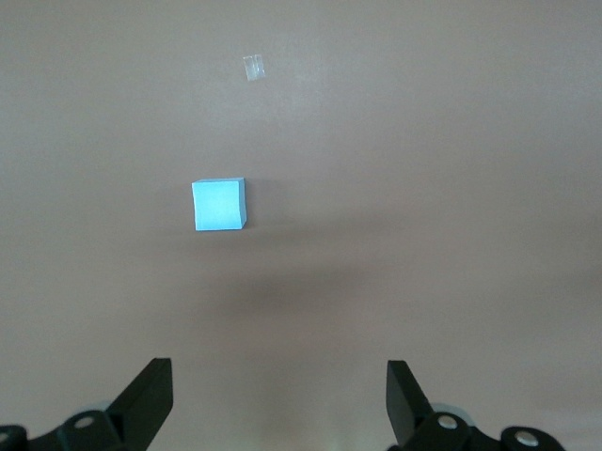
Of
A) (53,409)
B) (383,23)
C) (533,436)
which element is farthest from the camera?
(53,409)

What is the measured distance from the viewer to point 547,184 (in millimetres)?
533

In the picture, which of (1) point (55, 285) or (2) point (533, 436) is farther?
(1) point (55, 285)

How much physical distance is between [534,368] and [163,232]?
635mm

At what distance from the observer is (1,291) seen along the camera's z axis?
0.522 meters

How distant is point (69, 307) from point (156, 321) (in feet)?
0.420

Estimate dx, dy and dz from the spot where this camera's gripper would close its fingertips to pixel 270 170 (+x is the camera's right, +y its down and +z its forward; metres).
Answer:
(-0.036, -0.144, 0.342)

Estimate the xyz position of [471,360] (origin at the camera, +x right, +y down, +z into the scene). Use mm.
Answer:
(275, 214, 593)

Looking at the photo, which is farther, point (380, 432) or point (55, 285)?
point (380, 432)

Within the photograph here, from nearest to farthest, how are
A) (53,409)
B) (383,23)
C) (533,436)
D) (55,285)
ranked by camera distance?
(533,436) → (383,23) → (55,285) → (53,409)

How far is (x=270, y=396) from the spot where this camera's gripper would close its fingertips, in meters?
0.472

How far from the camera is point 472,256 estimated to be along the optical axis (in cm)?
55.2

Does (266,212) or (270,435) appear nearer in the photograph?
(266,212)

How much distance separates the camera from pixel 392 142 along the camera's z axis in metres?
0.507

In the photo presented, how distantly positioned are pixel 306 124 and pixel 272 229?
0.506 feet

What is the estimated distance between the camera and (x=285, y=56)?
47.4cm

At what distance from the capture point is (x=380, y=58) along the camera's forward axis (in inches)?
18.93

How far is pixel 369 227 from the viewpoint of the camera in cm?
53.3

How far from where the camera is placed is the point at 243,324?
0.556 m

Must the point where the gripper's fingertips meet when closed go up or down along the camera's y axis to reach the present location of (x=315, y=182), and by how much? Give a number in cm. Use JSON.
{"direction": "up", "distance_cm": 12.8}

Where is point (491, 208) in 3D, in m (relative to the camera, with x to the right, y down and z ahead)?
(0.277, -0.032, 0.537)

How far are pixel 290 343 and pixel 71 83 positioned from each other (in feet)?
1.546

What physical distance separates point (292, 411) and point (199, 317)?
220 mm

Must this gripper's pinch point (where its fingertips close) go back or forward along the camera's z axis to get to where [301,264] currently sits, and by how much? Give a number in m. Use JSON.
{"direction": "forward", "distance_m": 0.375}

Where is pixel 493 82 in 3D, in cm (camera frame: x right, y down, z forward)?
(26.0, -20.2, 49.6)

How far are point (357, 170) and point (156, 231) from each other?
0.298 m

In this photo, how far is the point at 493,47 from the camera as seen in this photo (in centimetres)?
48.5
